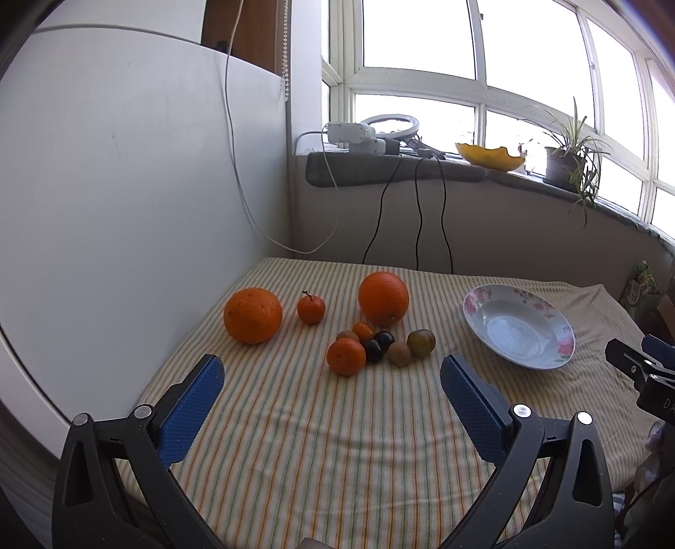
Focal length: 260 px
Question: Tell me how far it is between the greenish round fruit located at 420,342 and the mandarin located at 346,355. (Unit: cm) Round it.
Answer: Looks like 9 cm.

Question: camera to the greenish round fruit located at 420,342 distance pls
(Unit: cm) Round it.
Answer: The depth is 27 cm.

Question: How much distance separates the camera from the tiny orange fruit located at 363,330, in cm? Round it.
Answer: Looks like 30 cm.

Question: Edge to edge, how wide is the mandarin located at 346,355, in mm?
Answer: 40 mm, roughly.

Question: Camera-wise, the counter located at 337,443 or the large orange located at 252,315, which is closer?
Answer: Going with the counter.

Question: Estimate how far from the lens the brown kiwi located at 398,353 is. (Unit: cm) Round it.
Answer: 27 cm from the camera.

